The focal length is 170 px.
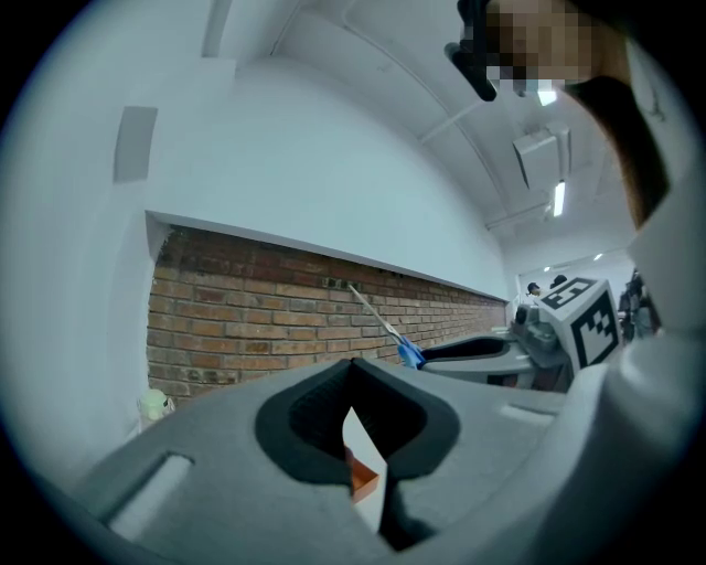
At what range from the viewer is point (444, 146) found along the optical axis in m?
1.641

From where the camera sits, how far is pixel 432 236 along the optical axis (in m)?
1.161

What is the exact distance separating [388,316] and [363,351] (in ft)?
0.859

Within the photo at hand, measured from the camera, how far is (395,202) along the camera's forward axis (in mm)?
958

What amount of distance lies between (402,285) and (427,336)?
459 mm

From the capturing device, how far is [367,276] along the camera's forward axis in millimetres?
920

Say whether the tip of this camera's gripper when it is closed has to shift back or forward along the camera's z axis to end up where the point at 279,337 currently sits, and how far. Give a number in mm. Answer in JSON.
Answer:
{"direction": "forward", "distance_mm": 502}

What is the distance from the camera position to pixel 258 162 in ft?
1.695

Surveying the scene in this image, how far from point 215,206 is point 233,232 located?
0.105 metres

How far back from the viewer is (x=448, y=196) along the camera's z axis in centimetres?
161.1

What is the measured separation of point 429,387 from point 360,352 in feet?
2.658

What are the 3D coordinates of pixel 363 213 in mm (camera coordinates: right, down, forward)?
(52, -324, 780)

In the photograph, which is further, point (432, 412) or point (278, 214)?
point (278, 214)

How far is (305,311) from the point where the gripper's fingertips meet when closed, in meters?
0.624

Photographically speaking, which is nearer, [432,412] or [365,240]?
[432,412]

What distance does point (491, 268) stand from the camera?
7.560ft

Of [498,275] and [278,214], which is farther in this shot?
[498,275]

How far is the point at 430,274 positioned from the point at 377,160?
2.723 ft

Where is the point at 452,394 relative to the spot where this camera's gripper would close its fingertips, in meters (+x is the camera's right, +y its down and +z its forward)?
(0.033, -0.006, -0.055)

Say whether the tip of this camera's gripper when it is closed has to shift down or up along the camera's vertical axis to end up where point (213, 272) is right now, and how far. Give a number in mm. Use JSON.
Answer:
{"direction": "up", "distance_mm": 82}

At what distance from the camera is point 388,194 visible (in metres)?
0.933

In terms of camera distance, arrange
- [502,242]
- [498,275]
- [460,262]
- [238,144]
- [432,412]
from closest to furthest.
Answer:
1. [432,412]
2. [238,144]
3. [460,262]
4. [498,275]
5. [502,242]

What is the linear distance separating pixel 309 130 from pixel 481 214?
3.464 meters

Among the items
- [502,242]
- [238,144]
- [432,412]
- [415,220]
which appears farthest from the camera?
[502,242]

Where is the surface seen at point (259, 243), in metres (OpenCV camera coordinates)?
(-0.384, -0.151, 0.628)

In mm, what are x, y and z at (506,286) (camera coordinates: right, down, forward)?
(3846, 163, 3294)

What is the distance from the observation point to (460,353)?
0.160m
